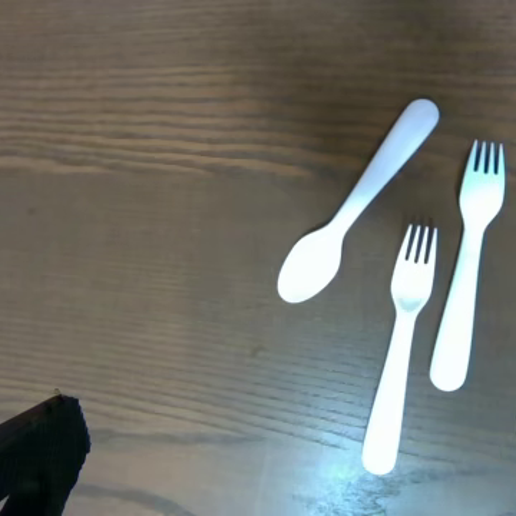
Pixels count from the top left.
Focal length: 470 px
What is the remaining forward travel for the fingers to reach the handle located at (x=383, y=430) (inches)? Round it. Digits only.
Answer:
6
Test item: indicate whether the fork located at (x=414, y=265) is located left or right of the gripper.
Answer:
right
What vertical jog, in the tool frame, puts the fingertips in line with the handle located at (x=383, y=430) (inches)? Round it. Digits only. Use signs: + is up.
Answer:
-6
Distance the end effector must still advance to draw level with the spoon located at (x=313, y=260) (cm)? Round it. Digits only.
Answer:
21
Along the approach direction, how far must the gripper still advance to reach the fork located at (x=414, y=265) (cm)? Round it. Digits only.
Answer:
20
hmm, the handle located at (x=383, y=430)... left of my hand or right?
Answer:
right
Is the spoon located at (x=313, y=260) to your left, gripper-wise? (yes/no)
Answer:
No.
